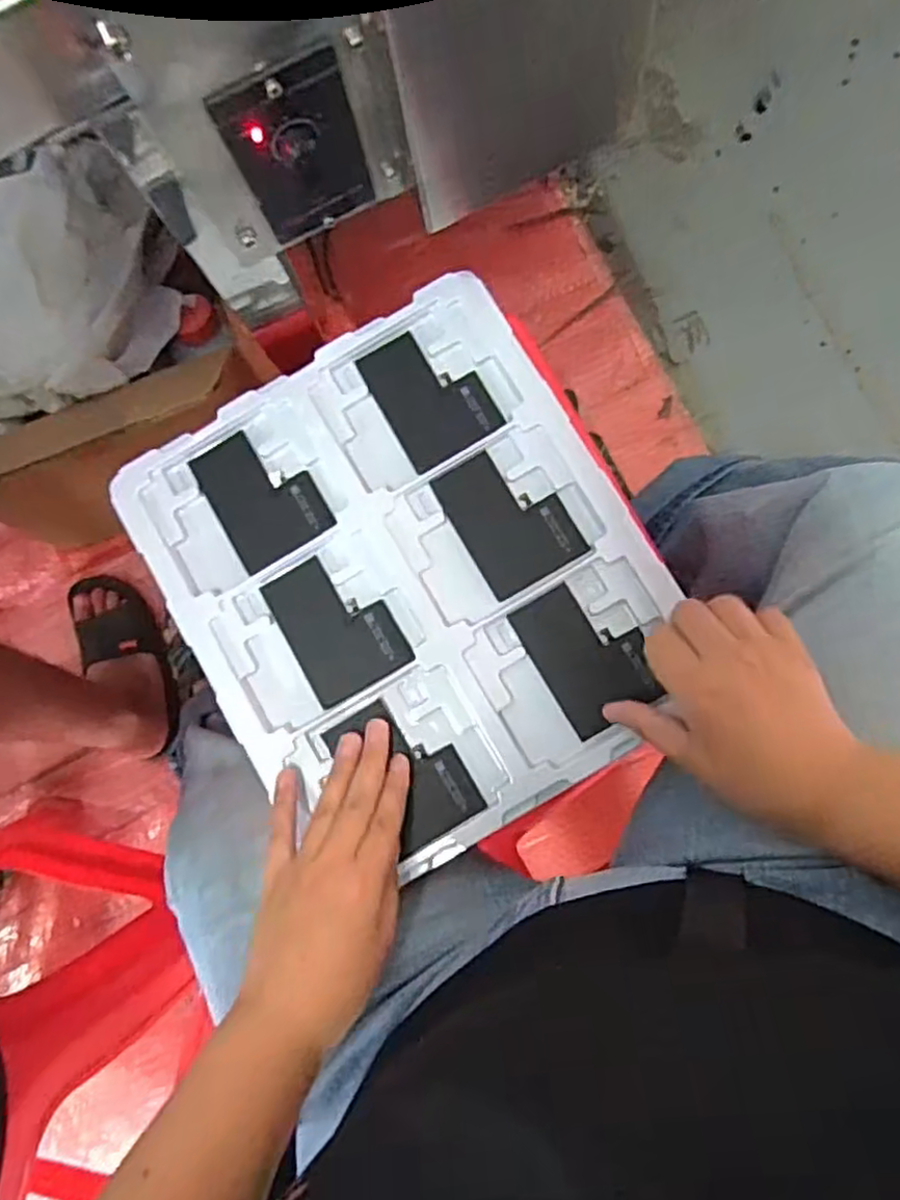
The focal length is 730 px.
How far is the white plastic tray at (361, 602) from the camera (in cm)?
46.1
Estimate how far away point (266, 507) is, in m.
0.474
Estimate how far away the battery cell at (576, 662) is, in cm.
45.1
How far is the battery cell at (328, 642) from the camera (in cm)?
46.3
